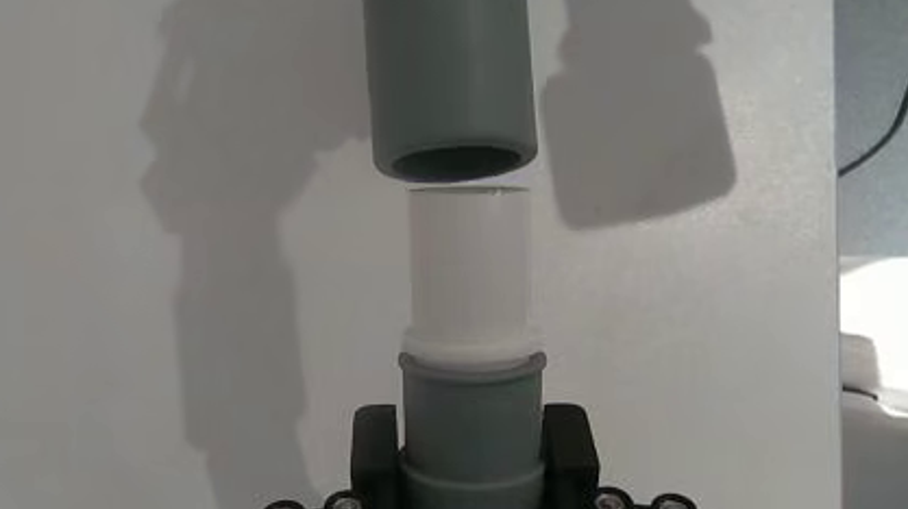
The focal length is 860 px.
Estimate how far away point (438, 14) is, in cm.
15.2
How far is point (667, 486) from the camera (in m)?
0.250
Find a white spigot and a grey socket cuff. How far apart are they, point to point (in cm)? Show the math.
White spigot: at (467, 266), depth ≈ 15.6 cm
Grey socket cuff: at (445, 46), depth ≈ 15.2 cm
Offset across the image ≈ 3.9 cm
Depth offset = 15.6 − 15.2 = 0.4 cm
Straight-line distance = √(offset across the image² + depth offset²) = √(3.9² + 0.4²) = 3.9 cm
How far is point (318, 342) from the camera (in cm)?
23.7
